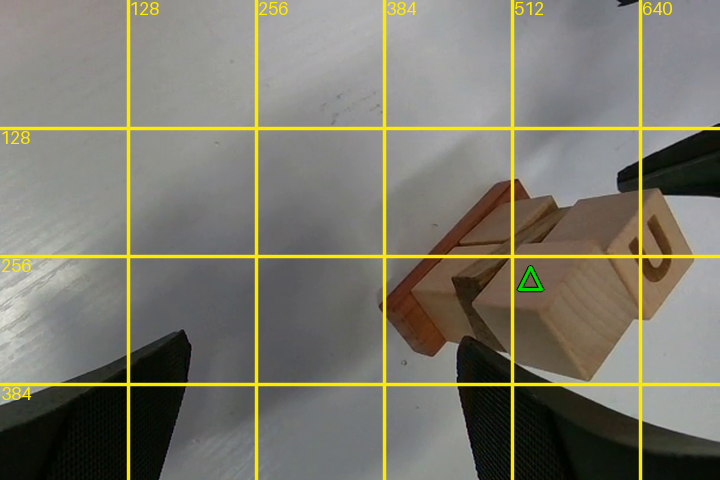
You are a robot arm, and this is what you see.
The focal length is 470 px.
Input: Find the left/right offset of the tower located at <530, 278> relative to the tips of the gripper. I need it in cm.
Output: Right 6 centimeters.
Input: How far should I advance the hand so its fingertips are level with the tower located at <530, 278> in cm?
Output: 1 centimeter.
